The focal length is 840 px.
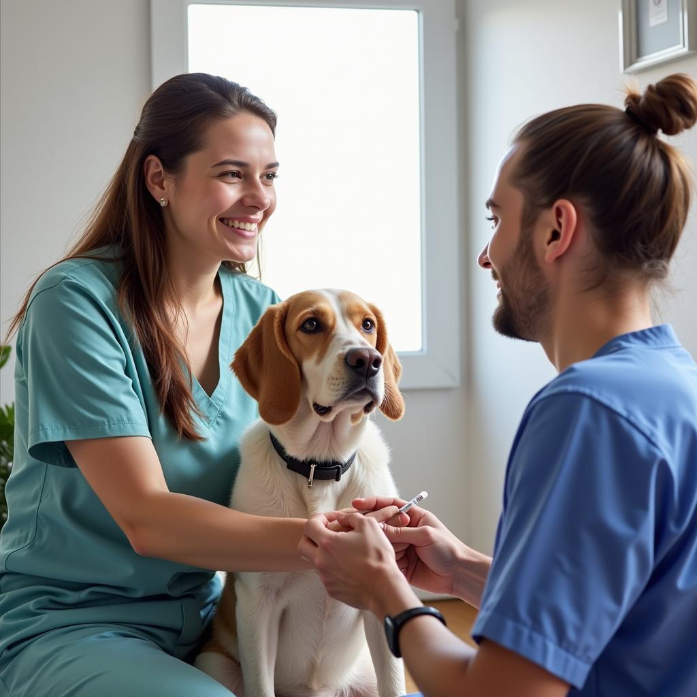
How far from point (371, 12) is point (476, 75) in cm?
47

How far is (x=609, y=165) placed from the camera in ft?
2.94

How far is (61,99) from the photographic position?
292 cm

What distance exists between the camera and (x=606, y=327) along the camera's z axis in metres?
0.91

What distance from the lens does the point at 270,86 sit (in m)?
3.18

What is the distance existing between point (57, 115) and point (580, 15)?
1757 millimetres

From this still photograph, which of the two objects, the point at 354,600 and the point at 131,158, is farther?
the point at 131,158

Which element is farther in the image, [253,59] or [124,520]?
[253,59]

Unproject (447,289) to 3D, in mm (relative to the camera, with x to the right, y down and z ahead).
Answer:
(388, -230, 3301)

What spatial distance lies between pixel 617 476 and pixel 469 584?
0.61m

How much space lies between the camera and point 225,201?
1.63 m

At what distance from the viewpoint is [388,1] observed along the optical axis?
3.18 metres

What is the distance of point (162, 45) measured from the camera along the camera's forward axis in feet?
9.70

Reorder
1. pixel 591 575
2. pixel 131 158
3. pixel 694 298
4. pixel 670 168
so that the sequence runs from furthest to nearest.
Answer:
pixel 694 298 > pixel 131 158 > pixel 670 168 > pixel 591 575

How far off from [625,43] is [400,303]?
1402 mm

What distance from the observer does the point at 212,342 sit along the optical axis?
173 centimetres

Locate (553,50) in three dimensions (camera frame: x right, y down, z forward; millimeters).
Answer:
(648, -943, 2664)

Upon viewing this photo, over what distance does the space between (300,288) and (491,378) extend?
811mm

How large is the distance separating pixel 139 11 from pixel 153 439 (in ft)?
6.63

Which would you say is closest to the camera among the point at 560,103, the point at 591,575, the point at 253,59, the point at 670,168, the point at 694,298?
the point at 591,575

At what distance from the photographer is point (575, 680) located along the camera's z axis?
0.74m

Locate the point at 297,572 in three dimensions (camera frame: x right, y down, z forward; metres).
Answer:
(-0.09, 0.39, 1.46)

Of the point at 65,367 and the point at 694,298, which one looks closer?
the point at 65,367
